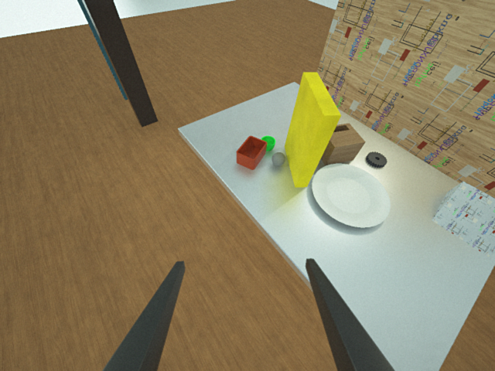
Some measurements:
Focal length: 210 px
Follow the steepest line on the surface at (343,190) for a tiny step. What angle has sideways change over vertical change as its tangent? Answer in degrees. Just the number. 90
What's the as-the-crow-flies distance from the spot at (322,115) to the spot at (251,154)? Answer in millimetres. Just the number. 275
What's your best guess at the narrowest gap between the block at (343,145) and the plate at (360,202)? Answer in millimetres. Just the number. 10
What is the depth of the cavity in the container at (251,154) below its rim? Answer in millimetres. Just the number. 36
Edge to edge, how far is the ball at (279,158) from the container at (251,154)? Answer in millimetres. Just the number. 29
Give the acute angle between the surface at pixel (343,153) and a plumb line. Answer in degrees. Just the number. 0
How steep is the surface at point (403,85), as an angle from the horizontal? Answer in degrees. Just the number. 90
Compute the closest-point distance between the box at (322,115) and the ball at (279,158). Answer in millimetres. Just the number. 14
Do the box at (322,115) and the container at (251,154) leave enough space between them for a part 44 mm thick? yes
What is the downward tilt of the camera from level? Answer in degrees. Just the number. 54
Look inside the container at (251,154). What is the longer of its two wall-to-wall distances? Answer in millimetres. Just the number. 77
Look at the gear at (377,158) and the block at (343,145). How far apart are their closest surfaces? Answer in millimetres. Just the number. 40
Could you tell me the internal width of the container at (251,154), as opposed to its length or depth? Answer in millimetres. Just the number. 52
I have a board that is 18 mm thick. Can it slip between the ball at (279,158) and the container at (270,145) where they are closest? yes
